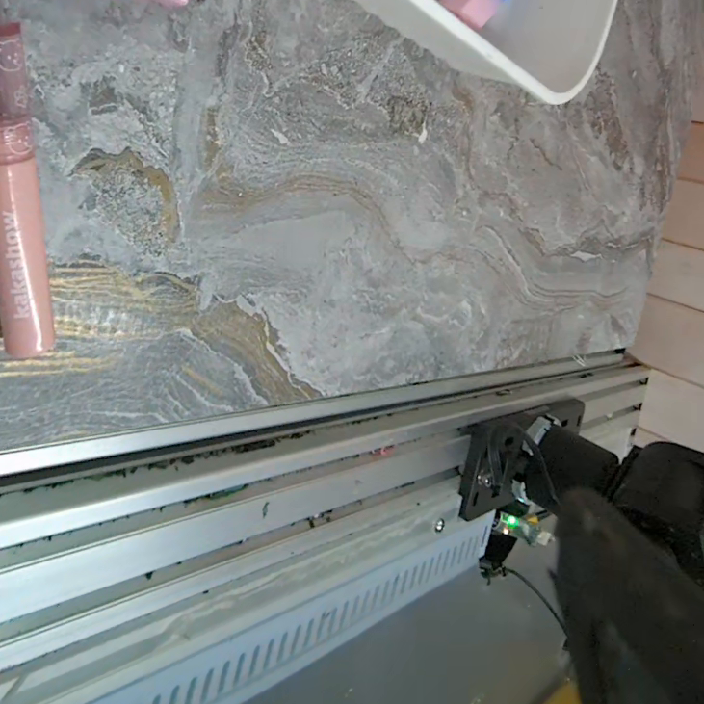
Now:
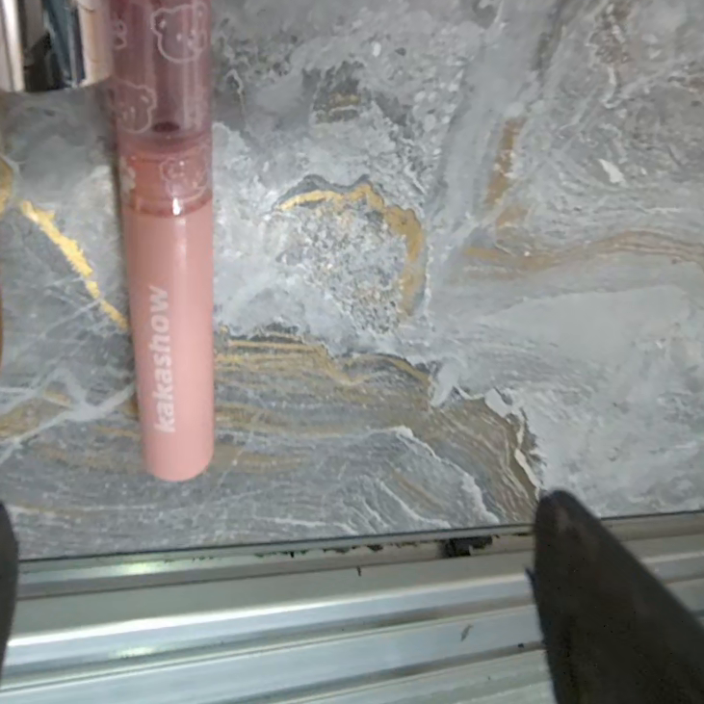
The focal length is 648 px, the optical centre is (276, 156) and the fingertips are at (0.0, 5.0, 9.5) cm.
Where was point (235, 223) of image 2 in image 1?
[50, 183]
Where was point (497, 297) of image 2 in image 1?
[228, 225]
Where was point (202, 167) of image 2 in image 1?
[29, 134]
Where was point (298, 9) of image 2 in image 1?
[71, 47]
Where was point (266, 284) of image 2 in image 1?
[75, 225]
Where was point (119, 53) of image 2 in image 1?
out of view
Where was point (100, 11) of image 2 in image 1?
out of view
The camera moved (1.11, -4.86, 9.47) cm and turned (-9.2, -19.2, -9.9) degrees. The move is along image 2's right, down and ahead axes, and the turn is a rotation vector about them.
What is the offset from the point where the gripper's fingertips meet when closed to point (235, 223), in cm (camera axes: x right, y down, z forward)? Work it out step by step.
Match in image 1: (50, 183)
Lens distortion: small
Corrected for the turn = (50, 183) rotated by (9.2, 19.2, 9.9) degrees = (282, 60)
Shift in y = 60 − 223 = -163 px
Pixels from centre = 60 − 156 = -96 px
Depth = (focal length × move down − pixels from centre × move ahead) / shift = (648 × (-4.86) − (-96) × 9.47) / (-163) = (-3149.28 − (-909.12)) / (-163) = -2240.16 / (-163) = 13.7 cm
Right of the camera = (x − centre x) × depth / focal length = (235 − 276) × 13.7 / 648 = -0.9 cm
Down from the camera = (y − centre y) × depth / focal length = (223 − 156) × 13.7 / 648 = 1.4 cm
Offset = (right, down, depth) − fingertips = (-0.9, 1.4, 13.7) − (0.0, 5.0, 9.5) = (-0.9, -3.6, 4.2) cm
Would closing now pinch that exact spot? no
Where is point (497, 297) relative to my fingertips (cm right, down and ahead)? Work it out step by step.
Match in image 1: (228, 225)
Lens distortion: small
Corrected for the turn = (228, 225) rotated by (9.2, 19.2, 9.9) degrees = (446, 130)
Shift in y = 130 − 297 = -167 px
Pixels from centre = 130 − 156 = -26 px
Depth = (focal length × move down − pixels from centre × move ahead) / shift = (648 × (-4.86) − (-26) × 9.47) / (-167) = (-3149.28 − (-246.22)) / (-167) = -2903.06 / (-167) = 17.4 cm
Right of the camera ≈ 6.0 cm
Down from the camera ≈ 3.5 cm
Offset = (right, down, depth) − fingertips = (6.0, 3.5, 17.4) − (0.0, 5.0, 9.5) = (6.0, -1.5, 7.9) cm
Would closing now pinch that exact spot? no
